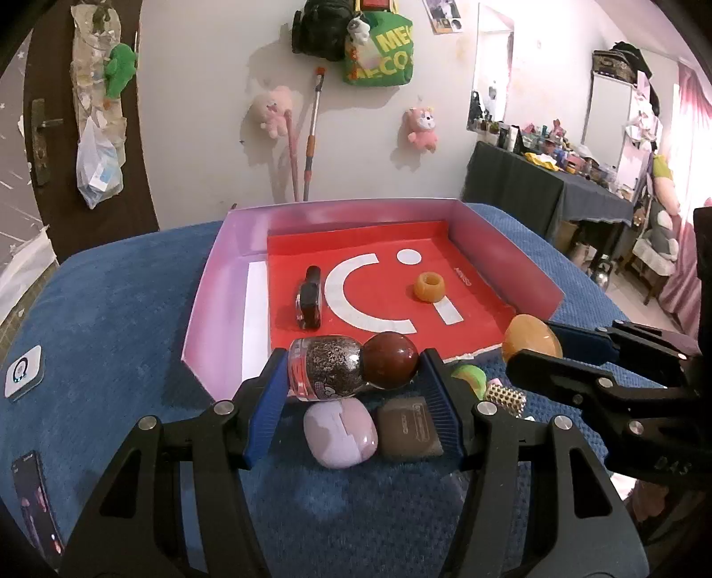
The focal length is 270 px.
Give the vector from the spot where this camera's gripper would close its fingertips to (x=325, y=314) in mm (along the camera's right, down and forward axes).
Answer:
(-28, -4, 143)

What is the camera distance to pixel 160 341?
0.226 meters

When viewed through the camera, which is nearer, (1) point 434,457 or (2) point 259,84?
(1) point 434,457

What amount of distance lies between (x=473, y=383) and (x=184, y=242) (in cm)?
43.3

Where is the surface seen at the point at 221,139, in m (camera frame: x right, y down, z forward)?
(-0.633, -0.692, 1.076)

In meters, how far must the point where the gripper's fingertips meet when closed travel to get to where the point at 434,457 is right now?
0.112

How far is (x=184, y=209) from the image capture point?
1.233 meters

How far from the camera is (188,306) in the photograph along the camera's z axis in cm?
26.9

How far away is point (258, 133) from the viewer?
1113 millimetres

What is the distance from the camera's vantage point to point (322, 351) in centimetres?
10.9

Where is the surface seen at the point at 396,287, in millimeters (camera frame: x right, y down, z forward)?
(49, 4, 312)

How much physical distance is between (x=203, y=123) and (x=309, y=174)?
60.0 cm

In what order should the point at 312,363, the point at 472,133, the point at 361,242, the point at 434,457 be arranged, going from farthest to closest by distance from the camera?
1. the point at 472,133
2. the point at 361,242
3. the point at 434,457
4. the point at 312,363

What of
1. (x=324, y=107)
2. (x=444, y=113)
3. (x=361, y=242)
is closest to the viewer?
(x=361, y=242)

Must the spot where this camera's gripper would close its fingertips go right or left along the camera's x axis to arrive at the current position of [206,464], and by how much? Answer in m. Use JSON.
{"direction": "left", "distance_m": 0.036}

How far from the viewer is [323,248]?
35.9 cm

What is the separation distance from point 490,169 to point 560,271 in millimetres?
1234

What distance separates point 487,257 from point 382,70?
3.590 ft

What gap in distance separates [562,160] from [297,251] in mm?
1879

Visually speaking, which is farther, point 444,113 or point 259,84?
point 444,113

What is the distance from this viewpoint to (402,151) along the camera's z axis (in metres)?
1.355

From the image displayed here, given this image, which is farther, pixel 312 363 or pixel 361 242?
pixel 361 242

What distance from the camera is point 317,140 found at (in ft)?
3.973

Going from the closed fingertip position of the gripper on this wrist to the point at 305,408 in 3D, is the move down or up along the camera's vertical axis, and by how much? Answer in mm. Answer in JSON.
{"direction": "down", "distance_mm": 60}

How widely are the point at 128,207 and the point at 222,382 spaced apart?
3.938 ft

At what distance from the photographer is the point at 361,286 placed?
312 mm

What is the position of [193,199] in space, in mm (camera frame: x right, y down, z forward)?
(-838, -443, 1220)
